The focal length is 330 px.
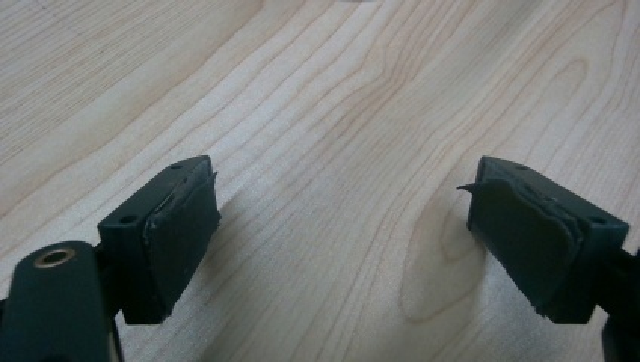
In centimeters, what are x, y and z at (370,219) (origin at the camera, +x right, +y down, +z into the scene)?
(1.6, 1.2, 10.1)

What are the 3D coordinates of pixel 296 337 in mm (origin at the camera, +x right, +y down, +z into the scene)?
(-6, 42, 87)

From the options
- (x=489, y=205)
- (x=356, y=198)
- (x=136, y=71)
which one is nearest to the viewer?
(x=489, y=205)

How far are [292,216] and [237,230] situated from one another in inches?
0.67

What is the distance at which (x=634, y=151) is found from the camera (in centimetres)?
11.3

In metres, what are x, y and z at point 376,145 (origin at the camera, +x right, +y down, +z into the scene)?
(0.020, -0.012, 0.112)

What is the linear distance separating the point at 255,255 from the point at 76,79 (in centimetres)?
10.0

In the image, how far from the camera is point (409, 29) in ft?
0.446

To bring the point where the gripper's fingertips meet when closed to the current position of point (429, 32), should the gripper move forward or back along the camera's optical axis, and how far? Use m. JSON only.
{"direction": "forward", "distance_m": 0.023}

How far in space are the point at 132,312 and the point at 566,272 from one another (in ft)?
0.286

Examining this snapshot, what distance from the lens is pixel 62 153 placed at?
110 millimetres

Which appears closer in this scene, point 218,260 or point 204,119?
point 218,260

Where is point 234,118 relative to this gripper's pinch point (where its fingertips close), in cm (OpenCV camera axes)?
(-4.1, -2.9, 0.4)

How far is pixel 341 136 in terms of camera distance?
0.373 feet

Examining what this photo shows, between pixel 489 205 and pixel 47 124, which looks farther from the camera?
pixel 47 124

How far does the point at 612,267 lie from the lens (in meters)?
0.061

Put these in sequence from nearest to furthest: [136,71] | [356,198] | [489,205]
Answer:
[489,205] < [356,198] < [136,71]

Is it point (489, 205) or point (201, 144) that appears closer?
point (489, 205)

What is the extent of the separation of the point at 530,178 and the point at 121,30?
15.7 centimetres

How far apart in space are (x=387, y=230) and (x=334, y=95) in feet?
0.175

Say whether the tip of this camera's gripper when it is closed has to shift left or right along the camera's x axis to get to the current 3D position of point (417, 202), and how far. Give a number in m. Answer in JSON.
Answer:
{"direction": "right", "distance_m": 0.021}

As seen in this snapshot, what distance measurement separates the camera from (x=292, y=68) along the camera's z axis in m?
0.126

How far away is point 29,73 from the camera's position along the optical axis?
4.90 inches

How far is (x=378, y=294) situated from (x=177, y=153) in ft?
0.259

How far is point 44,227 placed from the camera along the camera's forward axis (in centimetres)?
10.0

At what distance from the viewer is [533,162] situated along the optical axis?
11.0cm

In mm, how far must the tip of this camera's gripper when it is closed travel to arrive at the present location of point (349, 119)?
29
